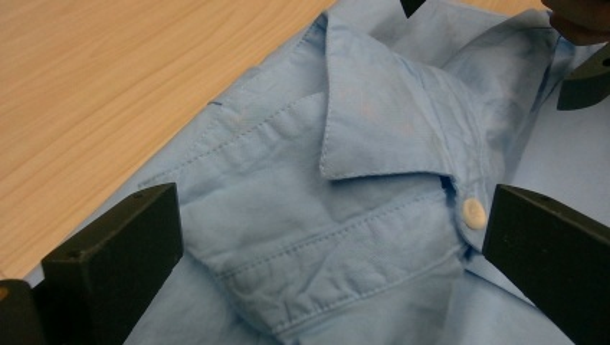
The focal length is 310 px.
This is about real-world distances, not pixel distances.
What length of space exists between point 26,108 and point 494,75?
0.932 feet

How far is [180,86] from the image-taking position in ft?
0.706

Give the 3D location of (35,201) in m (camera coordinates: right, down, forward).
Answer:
(-0.144, 0.016, 0.165)

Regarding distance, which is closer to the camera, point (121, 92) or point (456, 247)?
point (456, 247)

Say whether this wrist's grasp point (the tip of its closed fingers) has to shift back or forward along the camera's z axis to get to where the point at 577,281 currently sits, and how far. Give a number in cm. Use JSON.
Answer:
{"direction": "back", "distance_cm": 5.5}

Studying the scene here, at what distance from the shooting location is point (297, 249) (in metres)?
0.114

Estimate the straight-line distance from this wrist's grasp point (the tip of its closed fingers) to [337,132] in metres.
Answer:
0.023

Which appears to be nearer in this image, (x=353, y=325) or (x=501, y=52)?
(x=353, y=325)

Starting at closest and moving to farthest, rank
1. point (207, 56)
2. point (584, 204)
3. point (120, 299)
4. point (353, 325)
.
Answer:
point (120, 299) < point (353, 325) < point (584, 204) < point (207, 56)

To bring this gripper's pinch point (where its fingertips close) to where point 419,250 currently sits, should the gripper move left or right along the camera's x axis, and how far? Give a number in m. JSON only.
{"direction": "right", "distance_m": 0.032}

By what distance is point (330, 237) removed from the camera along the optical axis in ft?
0.376

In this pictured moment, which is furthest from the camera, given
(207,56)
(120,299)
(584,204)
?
(207,56)

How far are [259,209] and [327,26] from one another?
98mm

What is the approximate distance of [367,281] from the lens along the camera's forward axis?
0.363ft

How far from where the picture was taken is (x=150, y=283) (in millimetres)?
75

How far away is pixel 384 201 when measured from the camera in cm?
11.8

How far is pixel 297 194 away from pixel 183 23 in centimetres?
21.4

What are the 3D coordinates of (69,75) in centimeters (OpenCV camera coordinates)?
(-16.7, -6.9, 21.9)

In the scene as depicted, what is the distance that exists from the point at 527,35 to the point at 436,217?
0.153 metres

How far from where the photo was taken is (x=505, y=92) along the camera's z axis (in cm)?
16.0

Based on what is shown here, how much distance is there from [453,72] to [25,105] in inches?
10.59

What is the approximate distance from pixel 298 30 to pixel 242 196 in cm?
18.3

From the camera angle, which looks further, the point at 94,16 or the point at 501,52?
the point at 94,16

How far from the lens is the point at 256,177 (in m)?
0.124

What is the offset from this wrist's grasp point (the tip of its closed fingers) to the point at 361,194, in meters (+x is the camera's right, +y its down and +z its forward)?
(0.012, 0.001, 0.004)

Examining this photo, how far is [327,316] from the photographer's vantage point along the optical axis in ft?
0.353

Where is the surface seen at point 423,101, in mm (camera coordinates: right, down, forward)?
(53, -32, 141)
